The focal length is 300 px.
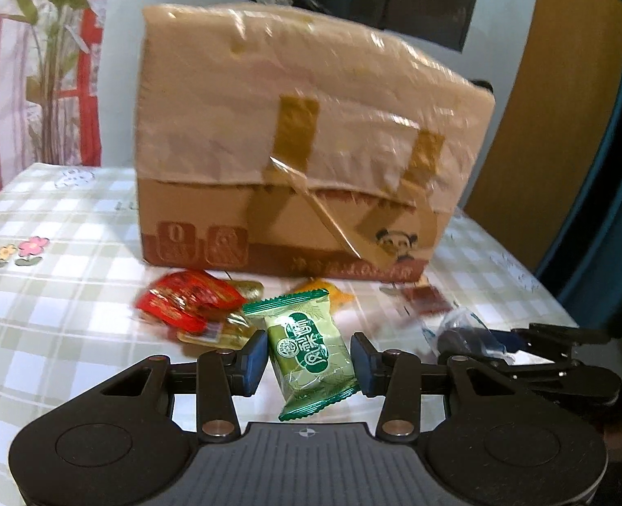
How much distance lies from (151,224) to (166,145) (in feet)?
0.232

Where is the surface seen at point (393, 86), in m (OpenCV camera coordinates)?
(0.060, -0.122, 0.193)

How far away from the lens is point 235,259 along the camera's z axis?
264mm

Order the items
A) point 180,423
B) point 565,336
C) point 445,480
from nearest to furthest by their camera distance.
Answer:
point 445,480
point 180,423
point 565,336

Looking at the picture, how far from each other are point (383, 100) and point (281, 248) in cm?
14.9

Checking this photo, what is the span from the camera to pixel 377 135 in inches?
8.48

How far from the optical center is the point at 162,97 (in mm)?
172

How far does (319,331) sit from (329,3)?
1891mm

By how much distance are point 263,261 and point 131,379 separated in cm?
19.9

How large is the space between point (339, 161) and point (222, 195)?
0.306 feet

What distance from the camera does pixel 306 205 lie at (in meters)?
0.244

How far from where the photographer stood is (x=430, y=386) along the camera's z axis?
0.086m

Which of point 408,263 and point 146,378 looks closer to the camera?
point 146,378

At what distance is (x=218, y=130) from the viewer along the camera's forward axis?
0.637 ft

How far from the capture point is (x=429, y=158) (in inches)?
9.21

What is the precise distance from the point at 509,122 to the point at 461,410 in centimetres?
85.8

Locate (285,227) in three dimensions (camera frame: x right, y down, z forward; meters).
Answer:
(-0.021, -0.022, 0.253)

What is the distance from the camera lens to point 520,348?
20.5 cm

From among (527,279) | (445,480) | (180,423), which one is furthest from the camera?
(527,279)

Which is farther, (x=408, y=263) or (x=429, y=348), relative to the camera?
(x=408, y=263)

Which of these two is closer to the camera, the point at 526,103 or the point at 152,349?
the point at 152,349

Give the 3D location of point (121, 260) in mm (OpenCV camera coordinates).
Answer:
(-182, 5, 253)

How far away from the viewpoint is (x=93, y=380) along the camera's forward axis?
0.154 metres
